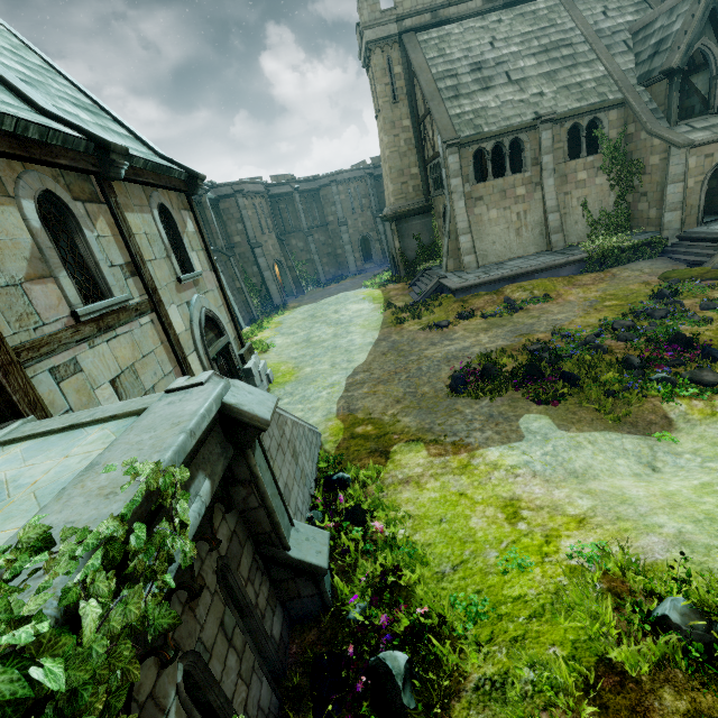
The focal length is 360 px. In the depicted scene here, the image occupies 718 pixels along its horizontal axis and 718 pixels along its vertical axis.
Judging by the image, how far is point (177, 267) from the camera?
378 inches

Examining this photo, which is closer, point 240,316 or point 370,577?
point 370,577

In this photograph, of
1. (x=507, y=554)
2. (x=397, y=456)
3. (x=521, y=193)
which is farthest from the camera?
(x=521, y=193)

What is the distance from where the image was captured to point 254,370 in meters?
12.4

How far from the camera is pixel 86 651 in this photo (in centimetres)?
168

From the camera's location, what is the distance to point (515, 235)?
20.3 meters

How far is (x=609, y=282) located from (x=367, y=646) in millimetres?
17719

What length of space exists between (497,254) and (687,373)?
13.8 m

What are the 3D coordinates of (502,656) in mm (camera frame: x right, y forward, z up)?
(1611, 4043, -3354)

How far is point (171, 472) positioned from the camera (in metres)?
2.78

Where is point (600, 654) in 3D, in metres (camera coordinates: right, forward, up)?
(2.40, 3.56, -2.94)

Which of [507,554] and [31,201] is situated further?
[31,201]

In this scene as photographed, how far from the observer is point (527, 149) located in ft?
63.0

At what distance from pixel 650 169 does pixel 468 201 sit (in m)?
8.79

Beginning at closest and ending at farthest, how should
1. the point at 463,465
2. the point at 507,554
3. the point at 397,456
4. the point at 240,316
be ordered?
the point at 507,554 < the point at 463,465 < the point at 397,456 < the point at 240,316

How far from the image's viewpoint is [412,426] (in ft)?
30.6

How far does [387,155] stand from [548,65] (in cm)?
981

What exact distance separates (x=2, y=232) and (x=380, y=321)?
50.9 feet

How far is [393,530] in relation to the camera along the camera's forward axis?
625 centimetres

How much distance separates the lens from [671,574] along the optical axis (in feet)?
12.6

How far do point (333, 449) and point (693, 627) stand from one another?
696 centimetres

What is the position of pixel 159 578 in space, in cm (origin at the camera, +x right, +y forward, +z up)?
(-133, 240, -146)

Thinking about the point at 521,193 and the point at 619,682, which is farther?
the point at 521,193
